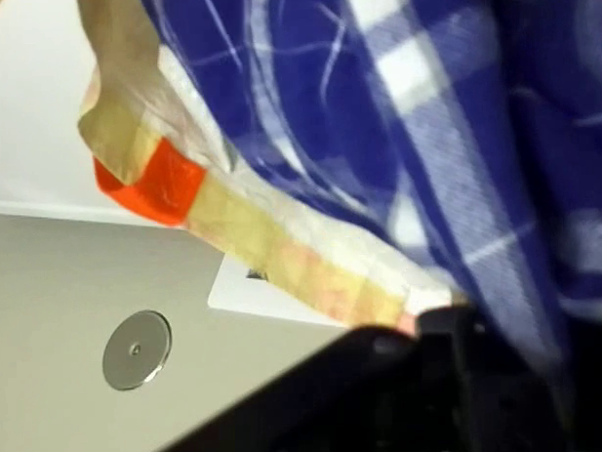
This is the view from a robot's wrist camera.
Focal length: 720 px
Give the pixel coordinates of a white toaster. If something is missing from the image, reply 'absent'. absent
